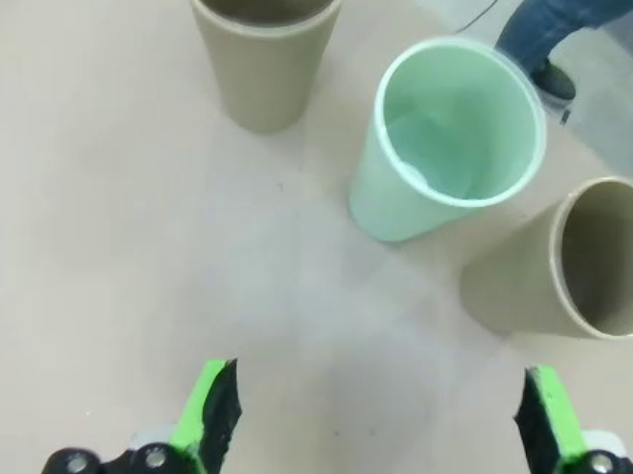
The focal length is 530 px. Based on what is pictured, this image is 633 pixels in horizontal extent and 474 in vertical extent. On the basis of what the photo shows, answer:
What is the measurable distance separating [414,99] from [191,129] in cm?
18.4

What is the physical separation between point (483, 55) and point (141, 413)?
33.1 centimetres

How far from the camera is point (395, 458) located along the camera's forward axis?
375mm

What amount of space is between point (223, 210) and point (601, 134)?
1535mm

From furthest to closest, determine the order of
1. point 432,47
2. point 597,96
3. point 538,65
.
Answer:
1. point 597,96
2. point 538,65
3. point 432,47

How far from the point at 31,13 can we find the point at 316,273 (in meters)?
0.35

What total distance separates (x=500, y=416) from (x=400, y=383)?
0.290ft

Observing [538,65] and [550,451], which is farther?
[538,65]

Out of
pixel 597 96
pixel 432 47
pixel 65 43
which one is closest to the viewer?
pixel 432 47

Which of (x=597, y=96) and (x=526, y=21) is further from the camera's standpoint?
(x=597, y=96)

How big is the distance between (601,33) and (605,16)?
856 mm

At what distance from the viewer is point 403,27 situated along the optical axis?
0.44 meters

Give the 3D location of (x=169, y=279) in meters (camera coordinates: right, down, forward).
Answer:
(-0.109, 0.032, 0.381)

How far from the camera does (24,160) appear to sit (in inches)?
15.10

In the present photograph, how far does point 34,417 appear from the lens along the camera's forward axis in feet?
1.16

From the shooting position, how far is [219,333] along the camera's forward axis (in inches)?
14.91

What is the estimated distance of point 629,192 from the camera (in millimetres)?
253

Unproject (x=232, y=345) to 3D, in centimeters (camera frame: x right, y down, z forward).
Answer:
(-6.2, 8.0, 37.8)

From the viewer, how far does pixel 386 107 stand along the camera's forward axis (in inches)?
11.76

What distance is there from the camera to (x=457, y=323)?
39.7cm

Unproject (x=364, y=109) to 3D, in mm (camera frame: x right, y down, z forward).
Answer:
(39, -104, 419)

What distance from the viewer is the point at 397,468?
37.3 centimetres

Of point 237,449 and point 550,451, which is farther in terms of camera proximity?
point 237,449
